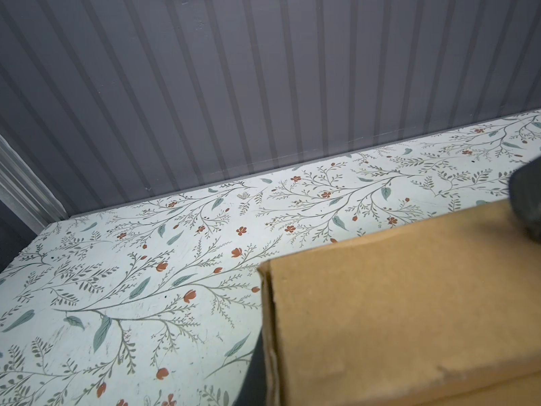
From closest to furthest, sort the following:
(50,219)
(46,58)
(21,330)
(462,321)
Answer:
(462,321) → (21,330) → (46,58) → (50,219)

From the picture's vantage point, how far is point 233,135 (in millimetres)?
463

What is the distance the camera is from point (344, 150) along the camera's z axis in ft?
1.648

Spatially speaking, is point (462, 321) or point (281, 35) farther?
point (281, 35)

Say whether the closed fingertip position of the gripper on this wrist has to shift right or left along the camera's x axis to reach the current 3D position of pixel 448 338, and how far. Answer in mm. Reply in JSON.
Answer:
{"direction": "right", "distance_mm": 42}

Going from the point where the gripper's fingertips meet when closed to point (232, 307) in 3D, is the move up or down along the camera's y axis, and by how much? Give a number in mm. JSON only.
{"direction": "down", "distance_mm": 57}

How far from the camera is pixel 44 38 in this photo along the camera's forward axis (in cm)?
35.8

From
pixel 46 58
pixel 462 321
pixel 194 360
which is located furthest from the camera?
pixel 46 58

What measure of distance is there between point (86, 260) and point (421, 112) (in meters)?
0.668

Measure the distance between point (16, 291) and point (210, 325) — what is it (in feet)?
1.047

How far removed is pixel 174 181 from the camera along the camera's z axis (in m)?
0.507

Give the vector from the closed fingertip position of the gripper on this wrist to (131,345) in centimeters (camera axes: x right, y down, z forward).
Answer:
(-14.7, 8.8, 14.9)

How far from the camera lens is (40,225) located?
48.5 centimetres

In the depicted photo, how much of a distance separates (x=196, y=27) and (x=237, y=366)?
0.436 m

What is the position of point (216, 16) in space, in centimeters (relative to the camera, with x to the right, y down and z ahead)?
(-8.3, -27.1, 35.9)

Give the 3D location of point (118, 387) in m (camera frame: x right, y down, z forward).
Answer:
(-0.139, 0.158, 0.215)

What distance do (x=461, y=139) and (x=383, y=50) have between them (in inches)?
8.43

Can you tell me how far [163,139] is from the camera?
1.496 ft

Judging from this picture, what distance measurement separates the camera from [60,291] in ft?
1.063

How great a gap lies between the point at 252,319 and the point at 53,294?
290mm

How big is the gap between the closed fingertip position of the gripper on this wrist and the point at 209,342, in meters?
0.168

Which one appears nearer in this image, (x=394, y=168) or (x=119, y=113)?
(x=394, y=168)

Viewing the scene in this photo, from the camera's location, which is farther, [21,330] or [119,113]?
[119,113]

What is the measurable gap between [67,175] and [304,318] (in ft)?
1.951

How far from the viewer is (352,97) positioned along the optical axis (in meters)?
0.441

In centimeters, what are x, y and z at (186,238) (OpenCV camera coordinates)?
(-12.8, 5.1, 35.8)

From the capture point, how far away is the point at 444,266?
7.2cm
